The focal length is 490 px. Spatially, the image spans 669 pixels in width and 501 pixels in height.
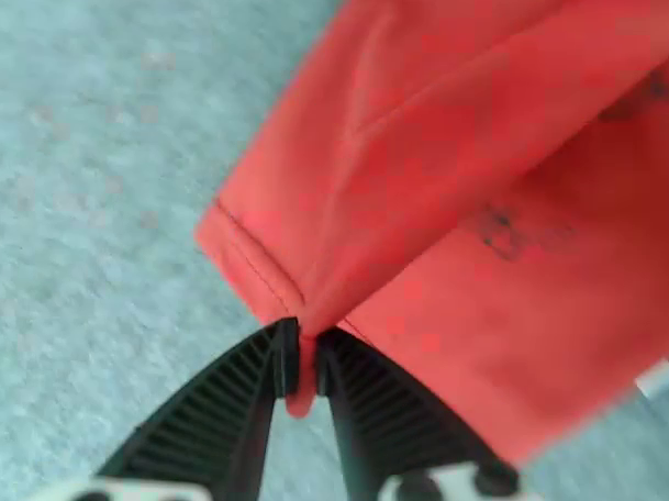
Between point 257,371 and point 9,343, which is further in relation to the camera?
point 9,343

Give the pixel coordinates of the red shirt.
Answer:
(477, 202)

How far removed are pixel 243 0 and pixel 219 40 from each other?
0.75 inches

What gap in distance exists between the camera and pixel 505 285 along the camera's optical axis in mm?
181

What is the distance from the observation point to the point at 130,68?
22.6 centimetres

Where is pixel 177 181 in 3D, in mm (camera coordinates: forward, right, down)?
(229, -72, -32)

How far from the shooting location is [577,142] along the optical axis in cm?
16.5

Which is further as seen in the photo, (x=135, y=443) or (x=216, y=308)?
(x=216, y=308)

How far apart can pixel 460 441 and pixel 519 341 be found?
108 millimetres

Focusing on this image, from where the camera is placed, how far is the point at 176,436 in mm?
87

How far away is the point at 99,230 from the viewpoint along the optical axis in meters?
0.244

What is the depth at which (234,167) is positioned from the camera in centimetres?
22.0

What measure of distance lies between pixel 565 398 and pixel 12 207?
0.272 m

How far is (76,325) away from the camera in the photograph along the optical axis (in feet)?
0.847

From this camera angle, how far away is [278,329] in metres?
0.125

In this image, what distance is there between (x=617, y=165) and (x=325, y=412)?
154 millimetres

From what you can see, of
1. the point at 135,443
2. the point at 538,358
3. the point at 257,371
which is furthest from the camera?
the point at 538,358

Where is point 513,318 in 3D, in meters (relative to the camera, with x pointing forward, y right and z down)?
(0.182, 0.065, 0.025)
